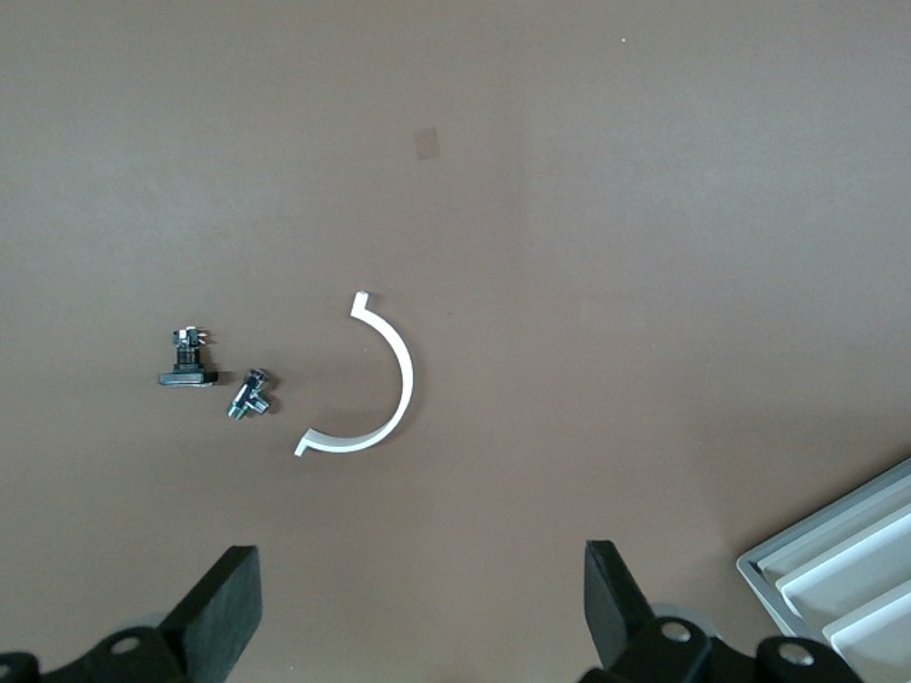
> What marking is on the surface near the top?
A small, faint darker rectangle
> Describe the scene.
A plain brownish-grey surface holds a white C-shaped curved piece and two small dark, shiny fittings to its left. Two black gripper fingers reach in from the bottom edge. Part of a white and grey divided tray shows in the lower right corner.
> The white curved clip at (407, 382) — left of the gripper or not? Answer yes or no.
Yes.
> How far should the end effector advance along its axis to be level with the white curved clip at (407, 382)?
42.4 centimetres.
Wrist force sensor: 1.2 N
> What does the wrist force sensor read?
The wrist force sensor reads 1.2 N.
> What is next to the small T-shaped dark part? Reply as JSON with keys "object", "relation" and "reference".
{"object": "small shiny metallic fitting", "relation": "next to", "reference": "small T-shaped dark part"}
